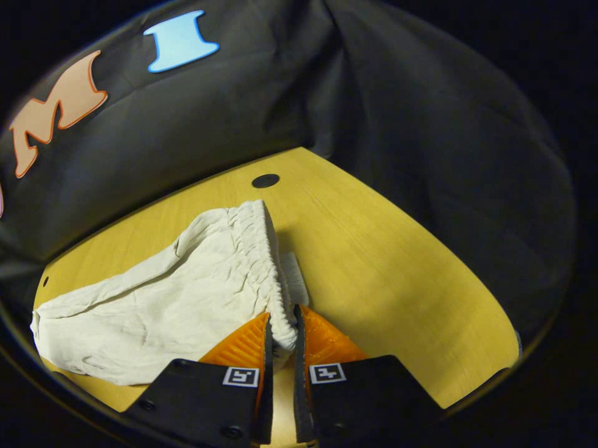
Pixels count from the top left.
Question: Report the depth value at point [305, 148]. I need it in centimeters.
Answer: 53.1 cm from the camera.

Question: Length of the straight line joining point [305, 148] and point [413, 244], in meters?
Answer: Roughly 0.430 m in a straight line.

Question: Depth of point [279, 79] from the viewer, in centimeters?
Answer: I'd estimate 35.8 cm.

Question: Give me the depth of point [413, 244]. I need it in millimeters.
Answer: Looks like 220 mm.

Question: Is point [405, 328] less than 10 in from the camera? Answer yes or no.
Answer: Yes.

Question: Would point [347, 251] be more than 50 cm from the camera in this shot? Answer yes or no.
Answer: No.

